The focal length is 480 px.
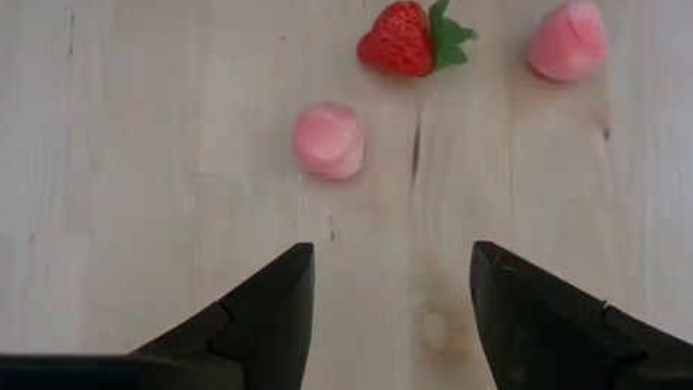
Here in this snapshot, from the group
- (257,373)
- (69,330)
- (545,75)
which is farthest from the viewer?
(545,75)

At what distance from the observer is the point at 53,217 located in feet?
0.637

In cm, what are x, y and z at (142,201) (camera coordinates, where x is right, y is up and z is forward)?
(-8.5, -0.3, 19.7)

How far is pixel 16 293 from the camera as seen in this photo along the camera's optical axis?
18.7 centimetres

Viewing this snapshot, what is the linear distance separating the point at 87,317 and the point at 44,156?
0.071m

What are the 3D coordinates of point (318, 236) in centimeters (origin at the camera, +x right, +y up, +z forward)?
(-1.2, -1.7, 19.7)

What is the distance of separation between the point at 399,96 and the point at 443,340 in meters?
0.105

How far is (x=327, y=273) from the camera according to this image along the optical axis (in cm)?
19.4

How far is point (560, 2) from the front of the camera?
8.79 inches

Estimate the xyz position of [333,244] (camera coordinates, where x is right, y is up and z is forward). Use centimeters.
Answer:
(-0.6, -2.0, 19.7)

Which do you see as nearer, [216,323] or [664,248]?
[216,323]

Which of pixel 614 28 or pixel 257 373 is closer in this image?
pixel 257 373

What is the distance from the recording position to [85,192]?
0.197 metres

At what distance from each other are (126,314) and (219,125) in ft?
0.282

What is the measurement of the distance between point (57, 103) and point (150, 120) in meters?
0.042

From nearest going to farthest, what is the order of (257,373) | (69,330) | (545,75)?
1. (257,373)
2. (69,330)
3. (545,75)

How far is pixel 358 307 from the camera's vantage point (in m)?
0.192

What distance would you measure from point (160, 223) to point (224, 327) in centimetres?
14.3

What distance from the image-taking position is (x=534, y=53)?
21.0 cm

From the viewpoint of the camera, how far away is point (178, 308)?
0.189 m

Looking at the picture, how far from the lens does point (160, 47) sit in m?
0.211

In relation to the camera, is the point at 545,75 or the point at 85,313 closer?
the point at 85,313

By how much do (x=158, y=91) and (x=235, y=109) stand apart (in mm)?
35
